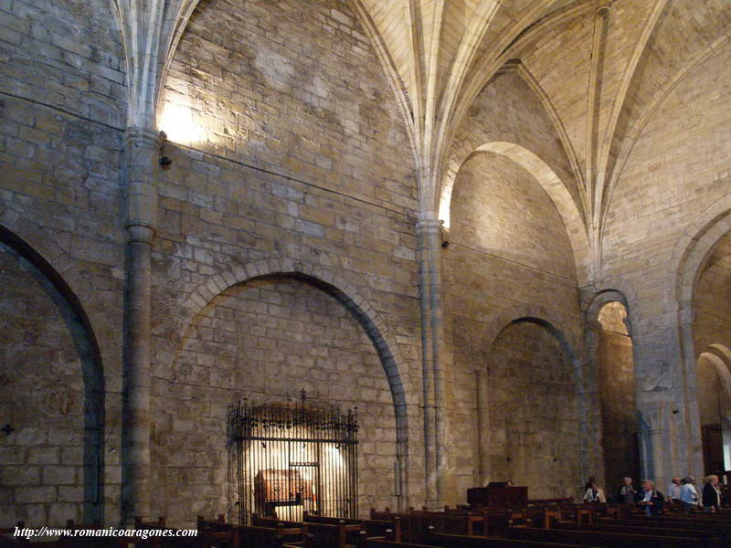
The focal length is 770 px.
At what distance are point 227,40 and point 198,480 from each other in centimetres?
674

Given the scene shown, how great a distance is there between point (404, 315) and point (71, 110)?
649cm

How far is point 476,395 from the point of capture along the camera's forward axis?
594 inches

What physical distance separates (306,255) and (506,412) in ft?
20.1

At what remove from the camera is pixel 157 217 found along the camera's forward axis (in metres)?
10.5

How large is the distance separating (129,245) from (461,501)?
7.78 metres

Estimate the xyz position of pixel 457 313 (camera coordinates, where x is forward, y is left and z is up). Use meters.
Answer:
(15.05, -1.79, -0.77)

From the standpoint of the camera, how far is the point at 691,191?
54.4ft

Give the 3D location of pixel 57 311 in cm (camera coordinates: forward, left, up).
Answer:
(962, 384, -47)

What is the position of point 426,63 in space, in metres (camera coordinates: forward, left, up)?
(14.44, -1.14, 3.94)

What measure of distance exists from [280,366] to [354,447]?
193 cm

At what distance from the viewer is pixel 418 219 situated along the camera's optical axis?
1452cm

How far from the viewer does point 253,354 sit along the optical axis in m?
11.6

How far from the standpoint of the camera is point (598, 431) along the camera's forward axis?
17484 mm

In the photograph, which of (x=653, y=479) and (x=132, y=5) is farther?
(x=653, y=479)

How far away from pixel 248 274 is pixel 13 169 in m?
3.56

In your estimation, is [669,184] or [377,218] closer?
[377,218]

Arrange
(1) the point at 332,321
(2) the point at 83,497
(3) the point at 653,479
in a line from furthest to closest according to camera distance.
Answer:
(3) the point at 653,479 > (1) the point at 332,321 > (2) the point at 83,497

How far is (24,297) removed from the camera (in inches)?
369

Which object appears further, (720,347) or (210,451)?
(720,347)

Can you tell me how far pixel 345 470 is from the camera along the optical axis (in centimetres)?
1242

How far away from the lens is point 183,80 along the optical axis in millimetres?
11469

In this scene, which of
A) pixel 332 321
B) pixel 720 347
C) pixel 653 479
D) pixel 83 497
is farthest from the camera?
pixel 720 347
